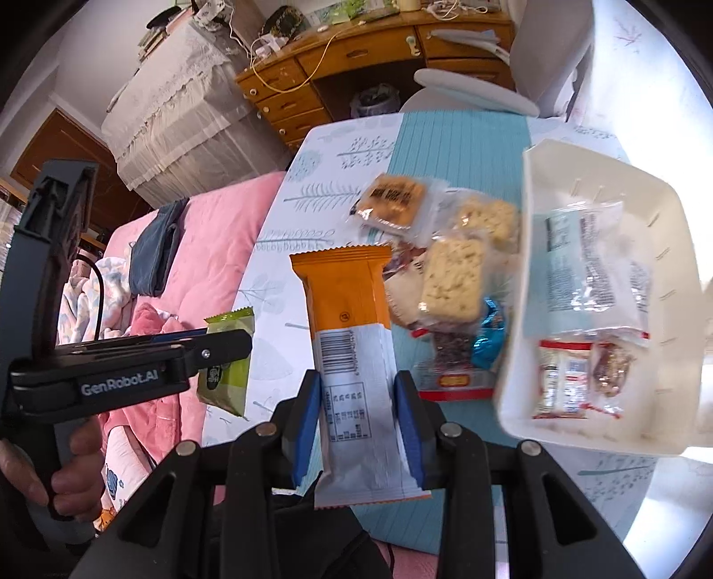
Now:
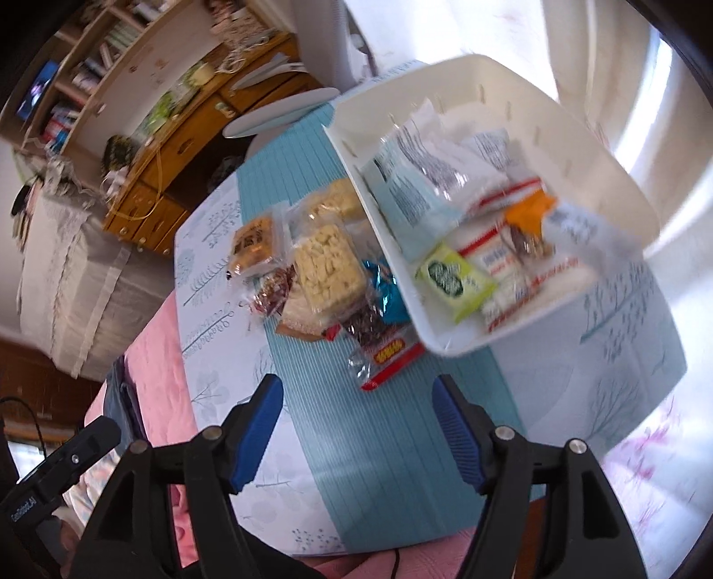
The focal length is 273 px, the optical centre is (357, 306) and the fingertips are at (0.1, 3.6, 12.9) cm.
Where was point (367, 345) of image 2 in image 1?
[441, 364]
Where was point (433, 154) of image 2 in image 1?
[602, 262]
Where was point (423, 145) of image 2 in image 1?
[598, 245]
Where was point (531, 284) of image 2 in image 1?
[582, 405]
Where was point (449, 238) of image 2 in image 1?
[563, 334]
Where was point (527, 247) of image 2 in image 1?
[601, 377]
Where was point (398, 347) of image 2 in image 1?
[463, 382]
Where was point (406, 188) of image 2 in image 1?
[564, 275]
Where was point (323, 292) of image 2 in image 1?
[439, 299]
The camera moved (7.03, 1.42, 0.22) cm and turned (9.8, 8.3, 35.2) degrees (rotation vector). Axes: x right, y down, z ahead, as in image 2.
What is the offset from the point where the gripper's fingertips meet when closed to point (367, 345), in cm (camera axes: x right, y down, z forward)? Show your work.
Same point in image 1: (441, 364)
Lens distortion: too large to triangulate
Estimated depth ≈ 26.1 cm
Right of the camera = (x − centre x) × depth / focal length = (367 − 357) × 26.1 / 273 = 1.0 cm
Down from the camera = (y − centre y) × depth / focal length = (345 − 306) × 26.1 / 273 = 3.7 cm
Offset = (right, down, depth) − fingertips = (1.0, 3.7, 26.1) − (0.1, 3.6, 12.9) = (0.9, 0.1, 13.2) cm
Would the fingertips close on that exact spot? no
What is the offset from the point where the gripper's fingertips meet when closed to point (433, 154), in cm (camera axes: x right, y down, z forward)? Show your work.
Same point in image 1: (602, 262)
Lens distortion: too large to triangulate
Estimated depth ≈ 22.6 cm
Right of the camera ≈ 7.3 cm
Down from the camera ≈ -14.7 cm
Offset = (right, down, depth) − fingertips = (7.3, -14.7, 22.6) − (0.1, 3.6, 12.9) = (7.2, -18.3, 9.7) cm
Would the fingertips close on that exact spot? no
